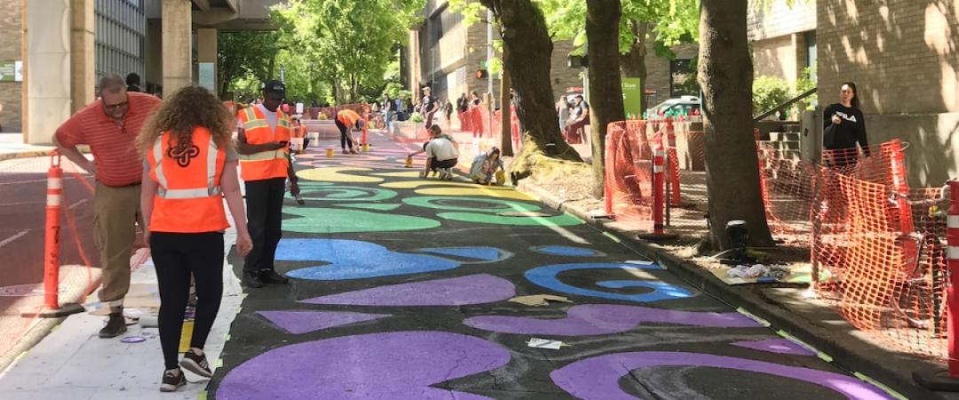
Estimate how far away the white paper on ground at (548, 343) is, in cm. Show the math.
Edges: (527, 341), (565, 345)
True span ≈ 26.9 cm
Apparent span = √((565 − 527)² + (345 − 341)²) = 38 px
Focal length ≈ 980 px
Depth = focal length × true span ÷ apparent span = 980 × 26.9 ÷ 38 = 693.7 cm
